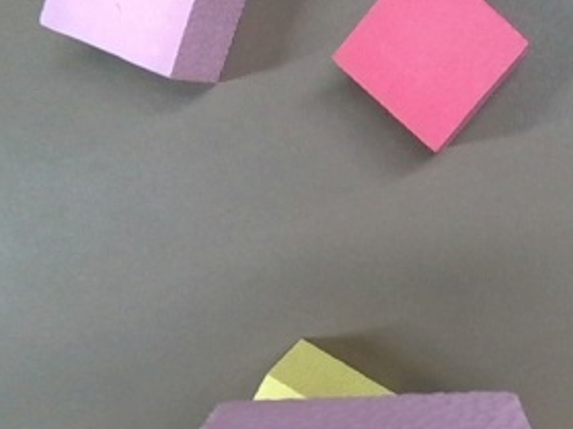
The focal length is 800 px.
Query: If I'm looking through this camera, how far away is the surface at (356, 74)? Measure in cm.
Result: 34.1 centimetres
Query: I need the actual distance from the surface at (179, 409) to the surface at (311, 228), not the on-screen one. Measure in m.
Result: 0.129 metres
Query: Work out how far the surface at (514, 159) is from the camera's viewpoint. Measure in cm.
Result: 38.3 centimetres
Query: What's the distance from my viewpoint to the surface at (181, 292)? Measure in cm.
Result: 44.2 centimetres
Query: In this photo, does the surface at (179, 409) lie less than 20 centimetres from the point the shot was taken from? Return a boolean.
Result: false
